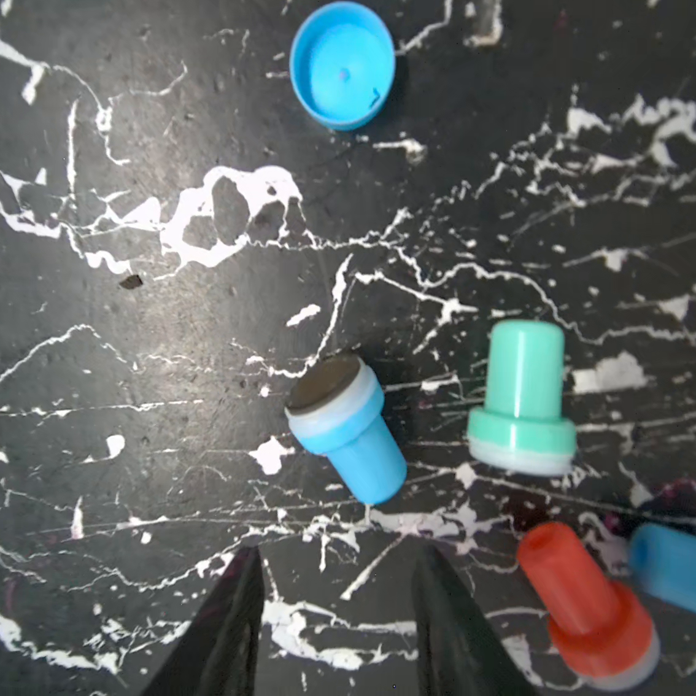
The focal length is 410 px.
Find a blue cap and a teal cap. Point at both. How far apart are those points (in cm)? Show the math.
Blue cap: at (342, 47), depth ~ 10.9 cm
Teal cap: at (522, 439), depth ~ 9.8 cm
Offset across the image ~ 10.3 cm
Depth offset = 10.9 - 9.8 = 1.1 cm
Distance = sqrt(offset across the image**2 + depth offset**2) = sqrt(10.3**2 + 1.1**2) = 10.4 cm
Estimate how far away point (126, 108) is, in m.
0.118
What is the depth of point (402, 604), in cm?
13.6
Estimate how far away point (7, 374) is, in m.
0.133
